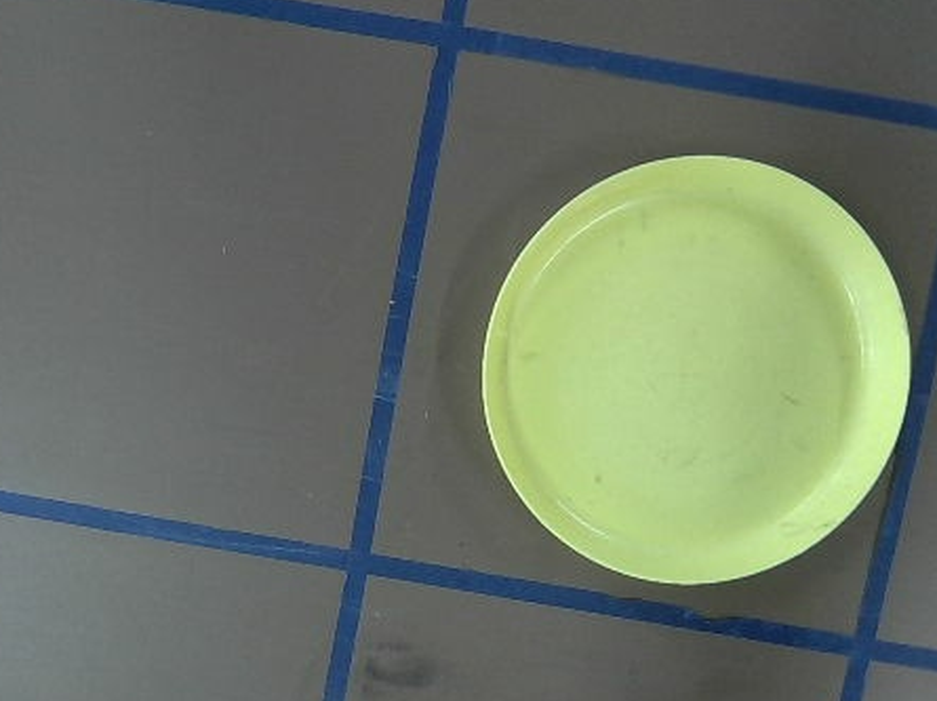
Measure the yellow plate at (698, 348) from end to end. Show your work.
Physical size ~ 18.4 cm
Edge pixels: (695, 156), (695, 582)
Size in the image = 582 - 156 = 426 px
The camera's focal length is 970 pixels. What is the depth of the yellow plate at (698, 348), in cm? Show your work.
Depth = focal length * physical size / size in the image = 970 * 18.4 / 426 = 41.9 cm
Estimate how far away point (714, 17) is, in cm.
42.0
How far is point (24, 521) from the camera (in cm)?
45.0
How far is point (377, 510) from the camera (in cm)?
44.6
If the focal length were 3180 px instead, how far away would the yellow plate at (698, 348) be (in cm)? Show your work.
Depth = focal length * physical size / size in the image = 3180 * 18.4 / 426 = 137.4 cm
